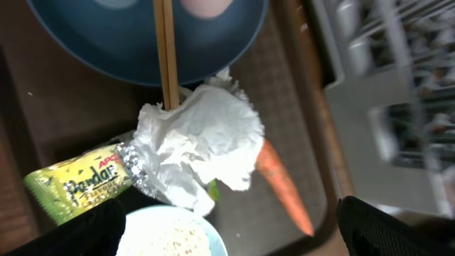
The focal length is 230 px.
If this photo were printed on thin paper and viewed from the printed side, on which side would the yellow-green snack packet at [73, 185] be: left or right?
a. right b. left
b.
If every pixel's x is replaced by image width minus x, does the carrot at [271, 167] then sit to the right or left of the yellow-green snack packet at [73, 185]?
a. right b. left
b.
